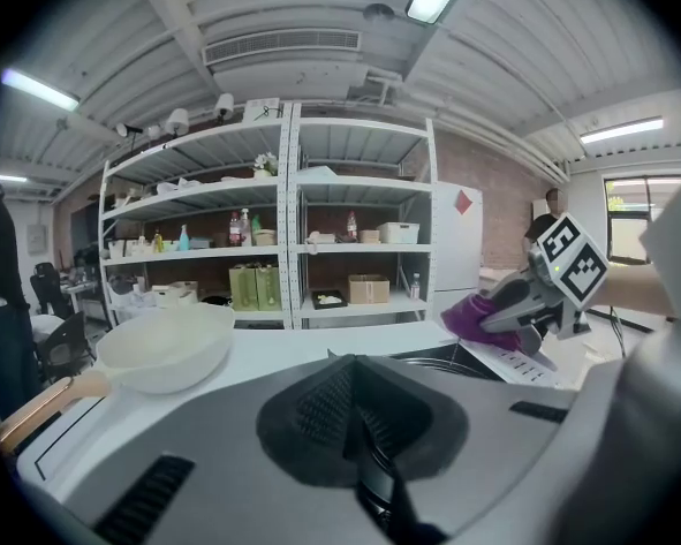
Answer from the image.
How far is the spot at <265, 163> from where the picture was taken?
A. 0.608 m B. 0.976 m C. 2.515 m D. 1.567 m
B.

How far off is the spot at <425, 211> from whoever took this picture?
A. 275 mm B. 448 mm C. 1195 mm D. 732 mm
C.

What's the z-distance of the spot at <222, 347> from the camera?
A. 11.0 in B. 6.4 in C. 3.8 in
A.

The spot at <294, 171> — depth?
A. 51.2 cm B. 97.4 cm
B.

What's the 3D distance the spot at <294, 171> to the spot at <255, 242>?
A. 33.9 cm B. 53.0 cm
B.

